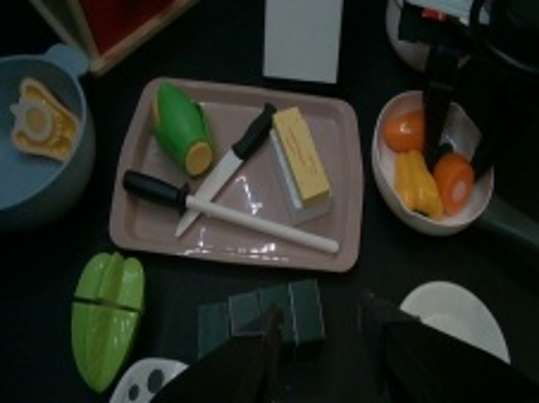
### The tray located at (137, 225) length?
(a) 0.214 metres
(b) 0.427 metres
(a)

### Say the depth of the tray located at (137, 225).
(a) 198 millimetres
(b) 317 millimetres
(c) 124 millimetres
(b)

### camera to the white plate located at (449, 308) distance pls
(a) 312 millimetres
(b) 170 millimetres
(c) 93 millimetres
(a)

